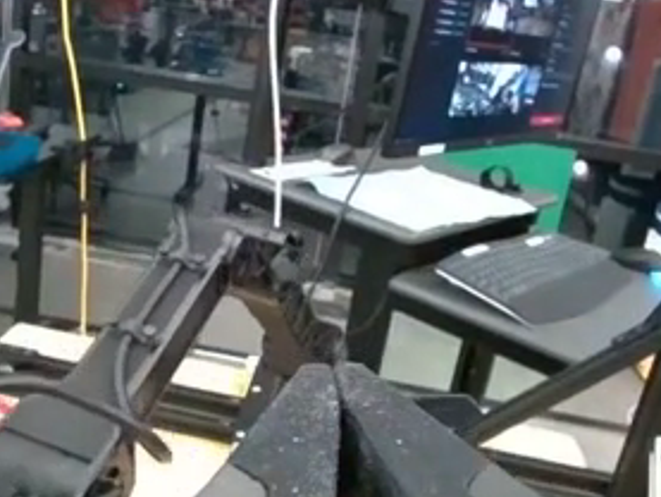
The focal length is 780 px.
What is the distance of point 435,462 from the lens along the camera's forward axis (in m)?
0.07

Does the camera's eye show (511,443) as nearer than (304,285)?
No

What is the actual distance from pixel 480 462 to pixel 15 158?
2.13 metres

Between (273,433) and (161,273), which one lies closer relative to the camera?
(273,433)

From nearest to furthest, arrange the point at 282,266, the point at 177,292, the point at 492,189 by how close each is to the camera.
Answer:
the point at 177,292
the point at 282,266
the point at 492,189

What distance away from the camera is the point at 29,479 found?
350 mm

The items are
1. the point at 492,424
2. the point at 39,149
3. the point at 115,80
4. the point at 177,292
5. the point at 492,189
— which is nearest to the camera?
the point at 177,292

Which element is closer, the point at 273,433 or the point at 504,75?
the point at 273,433

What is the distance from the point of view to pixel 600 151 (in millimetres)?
3678

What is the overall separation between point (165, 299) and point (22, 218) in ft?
6.69

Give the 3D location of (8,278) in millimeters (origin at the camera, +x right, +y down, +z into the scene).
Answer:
(-1352, 125, 3118)

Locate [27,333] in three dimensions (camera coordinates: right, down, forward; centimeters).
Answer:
(-40.1, 11.2, 98.5)

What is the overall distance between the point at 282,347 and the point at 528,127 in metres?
0.86

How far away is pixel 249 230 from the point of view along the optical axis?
0.53 metres

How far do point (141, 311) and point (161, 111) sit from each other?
11.496 feet

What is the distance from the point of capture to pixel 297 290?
560 mm

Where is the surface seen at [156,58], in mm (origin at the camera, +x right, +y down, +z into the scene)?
(-843, -911, 3662)

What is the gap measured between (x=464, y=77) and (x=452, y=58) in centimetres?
5.6

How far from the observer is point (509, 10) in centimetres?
124.5

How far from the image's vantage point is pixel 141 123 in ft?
12.48

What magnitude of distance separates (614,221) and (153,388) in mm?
3602

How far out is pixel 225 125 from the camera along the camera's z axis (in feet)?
12.54

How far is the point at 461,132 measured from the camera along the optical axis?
1274 mm
